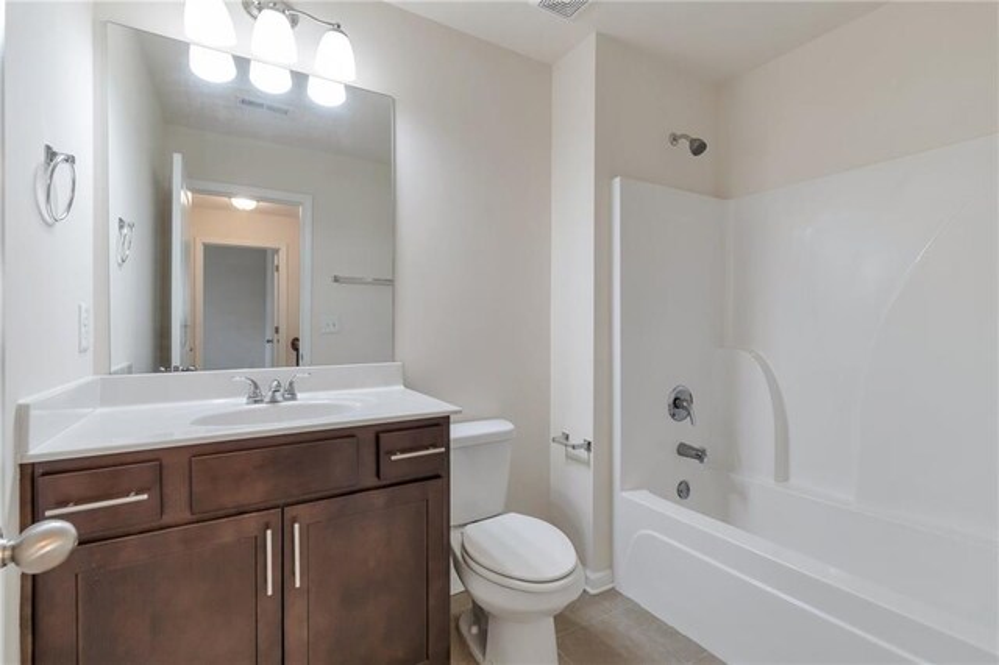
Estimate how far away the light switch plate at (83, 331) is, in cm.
130.4
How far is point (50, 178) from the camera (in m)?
1.070
